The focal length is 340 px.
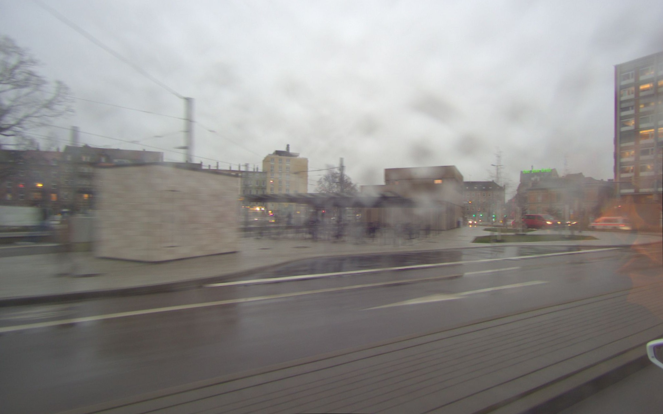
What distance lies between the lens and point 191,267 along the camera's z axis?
36.6 feet

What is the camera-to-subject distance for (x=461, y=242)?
1753cm

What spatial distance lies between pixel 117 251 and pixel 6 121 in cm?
4005

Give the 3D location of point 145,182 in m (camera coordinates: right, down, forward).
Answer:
(-5.54, -0.76, 9.98)

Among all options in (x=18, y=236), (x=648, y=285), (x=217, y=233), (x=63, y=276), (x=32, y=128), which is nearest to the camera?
(x=648, y=285)

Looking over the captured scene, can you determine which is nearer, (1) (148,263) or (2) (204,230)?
(1) (148,263)

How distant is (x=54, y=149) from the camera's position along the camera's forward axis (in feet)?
145

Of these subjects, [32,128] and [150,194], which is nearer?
[150,194]

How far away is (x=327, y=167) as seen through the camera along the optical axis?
1267cm

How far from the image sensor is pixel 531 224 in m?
45.4

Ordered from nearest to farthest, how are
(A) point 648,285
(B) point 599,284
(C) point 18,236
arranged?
(A) point 648,285, (B) point 599,284, (C) point 18,236

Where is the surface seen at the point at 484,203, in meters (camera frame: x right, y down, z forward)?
(7.84, -0.31, 17.64)

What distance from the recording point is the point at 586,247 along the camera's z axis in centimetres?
1558

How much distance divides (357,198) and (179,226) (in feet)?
33.6

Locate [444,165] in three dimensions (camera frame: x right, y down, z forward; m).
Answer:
(13.90, -5.34, 42.71)

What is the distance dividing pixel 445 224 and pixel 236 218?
1119 inches

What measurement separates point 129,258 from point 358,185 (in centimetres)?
2920

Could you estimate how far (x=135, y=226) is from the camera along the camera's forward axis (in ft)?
33.4

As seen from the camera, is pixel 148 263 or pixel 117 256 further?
pixel 117 256

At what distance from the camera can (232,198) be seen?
1287 centimetres

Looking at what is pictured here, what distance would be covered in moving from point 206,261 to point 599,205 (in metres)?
73.8

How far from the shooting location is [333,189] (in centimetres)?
1257

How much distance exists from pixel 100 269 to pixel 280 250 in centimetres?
577
